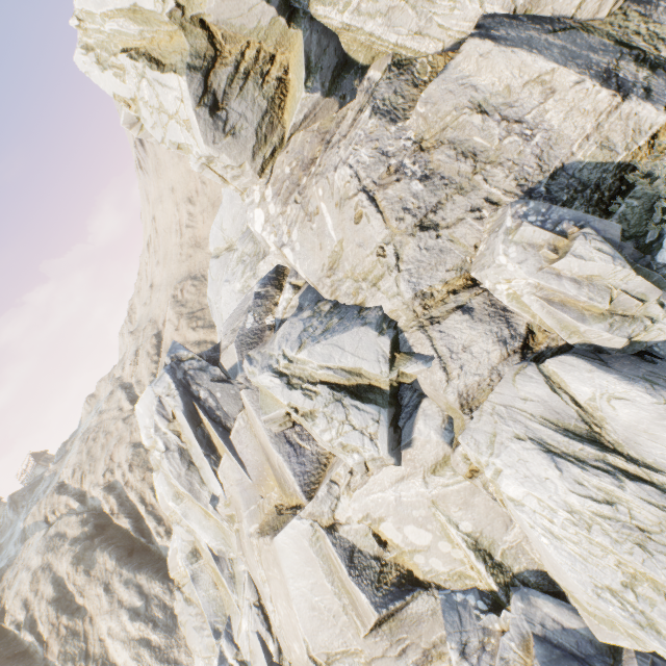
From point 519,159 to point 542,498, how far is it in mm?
8697

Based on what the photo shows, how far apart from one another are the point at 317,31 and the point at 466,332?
10652 millimetres

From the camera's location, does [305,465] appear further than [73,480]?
No

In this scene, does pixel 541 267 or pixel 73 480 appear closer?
pixel 541 267

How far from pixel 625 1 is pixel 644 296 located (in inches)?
308

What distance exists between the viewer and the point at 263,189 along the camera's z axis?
1405 centimetres

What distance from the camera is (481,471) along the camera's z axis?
927cm

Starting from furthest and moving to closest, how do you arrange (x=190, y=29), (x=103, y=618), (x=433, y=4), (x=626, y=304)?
(x=103, y=618) → (x=190, y=29) → (x=433, y=4) → (x=626, y=304)

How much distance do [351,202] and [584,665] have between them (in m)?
13.6

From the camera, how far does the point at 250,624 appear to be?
1352 cm

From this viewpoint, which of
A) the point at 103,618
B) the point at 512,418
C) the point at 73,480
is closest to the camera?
the point at 512,418

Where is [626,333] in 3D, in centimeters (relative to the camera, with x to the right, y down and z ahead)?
(657, 1, 744)

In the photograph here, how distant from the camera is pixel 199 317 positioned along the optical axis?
93.0 feet

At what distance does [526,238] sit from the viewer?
7.70 m

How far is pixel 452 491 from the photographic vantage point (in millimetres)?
9695

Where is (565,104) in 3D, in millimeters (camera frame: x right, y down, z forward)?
(5828, -5723, 8344)

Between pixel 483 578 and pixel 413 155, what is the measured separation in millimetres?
12391

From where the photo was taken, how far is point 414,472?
10172 millimetres

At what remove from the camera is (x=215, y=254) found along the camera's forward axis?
23672 millimetres

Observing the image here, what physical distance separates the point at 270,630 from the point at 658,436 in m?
14.6

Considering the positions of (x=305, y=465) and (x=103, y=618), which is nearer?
(x=305, y=465)

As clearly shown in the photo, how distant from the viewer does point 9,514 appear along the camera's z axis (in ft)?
148

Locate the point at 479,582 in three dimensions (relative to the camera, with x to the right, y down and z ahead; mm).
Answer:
(4089, 6970, 9312)
